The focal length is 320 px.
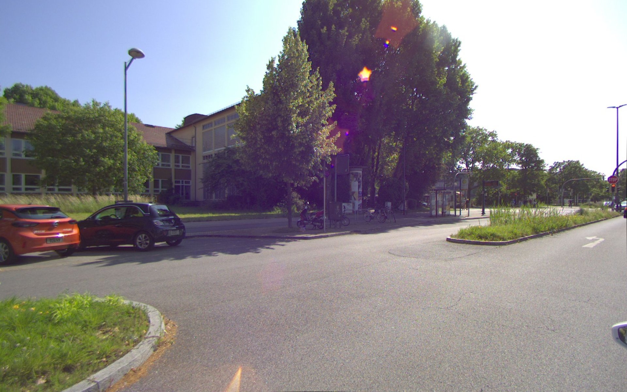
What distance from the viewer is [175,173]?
46.3 metres

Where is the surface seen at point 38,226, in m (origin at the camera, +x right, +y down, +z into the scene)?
(-6.91, 0.67, 8.00)

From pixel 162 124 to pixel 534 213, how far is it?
199ft

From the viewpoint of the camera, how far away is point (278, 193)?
28987 mm

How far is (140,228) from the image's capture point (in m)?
9.56

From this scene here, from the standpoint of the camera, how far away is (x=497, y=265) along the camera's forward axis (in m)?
6.90

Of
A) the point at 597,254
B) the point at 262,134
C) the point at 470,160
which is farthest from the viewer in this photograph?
the point at 470,160

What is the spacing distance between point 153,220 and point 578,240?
46.7 ft

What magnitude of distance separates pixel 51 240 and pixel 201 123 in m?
40.6

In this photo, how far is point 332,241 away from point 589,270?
668 centimetres

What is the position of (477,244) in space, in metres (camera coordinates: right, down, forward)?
(4.83, 1.33, 9.61)

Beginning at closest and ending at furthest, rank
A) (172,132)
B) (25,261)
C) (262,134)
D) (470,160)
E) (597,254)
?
(25,261) → (597,254) → (262,134) → (172,132) → (470,160)

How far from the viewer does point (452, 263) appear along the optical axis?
23.2 feet

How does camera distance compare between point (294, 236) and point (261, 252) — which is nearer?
point (261, 252)

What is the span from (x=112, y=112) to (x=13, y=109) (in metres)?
26.6

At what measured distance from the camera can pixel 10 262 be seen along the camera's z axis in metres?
7.69

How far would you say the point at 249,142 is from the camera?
14978 millimetres

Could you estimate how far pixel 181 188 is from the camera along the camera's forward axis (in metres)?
50.8

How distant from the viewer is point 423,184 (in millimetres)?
40940

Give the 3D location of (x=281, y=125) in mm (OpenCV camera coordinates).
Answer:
(-1398, -2839, 12973)

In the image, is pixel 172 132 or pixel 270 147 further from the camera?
pixel 172 132

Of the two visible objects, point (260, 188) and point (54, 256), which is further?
point (260, 188)

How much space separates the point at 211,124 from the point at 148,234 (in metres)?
36.8
